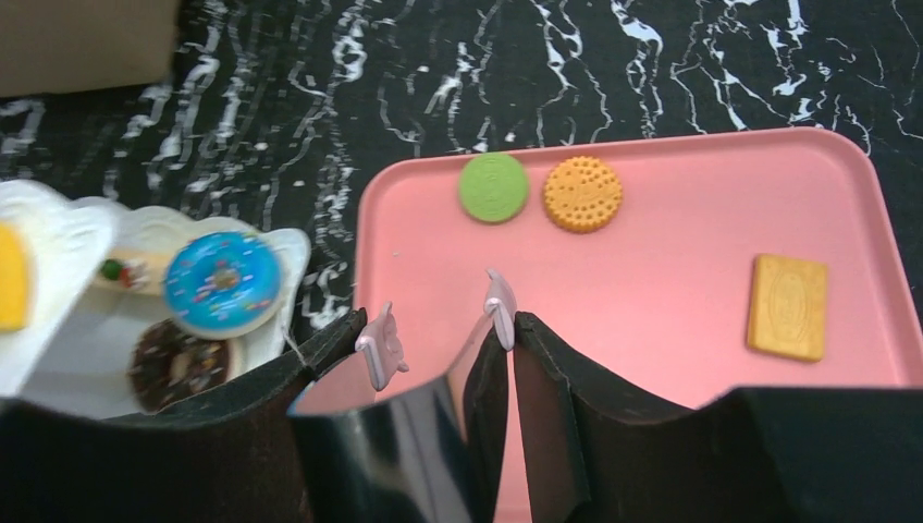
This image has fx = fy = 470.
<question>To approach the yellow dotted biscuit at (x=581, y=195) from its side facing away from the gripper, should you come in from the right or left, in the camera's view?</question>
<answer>right</answer>
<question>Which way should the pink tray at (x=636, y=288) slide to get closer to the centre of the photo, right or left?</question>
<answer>left</answer>
